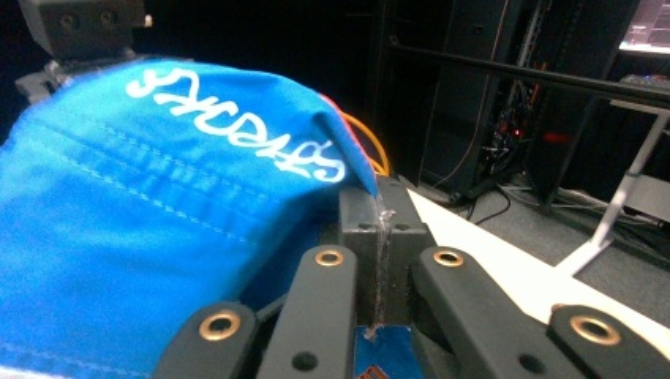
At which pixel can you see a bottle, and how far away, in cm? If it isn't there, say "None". None
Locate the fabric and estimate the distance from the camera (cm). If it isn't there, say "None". (158, 198), 11 cm
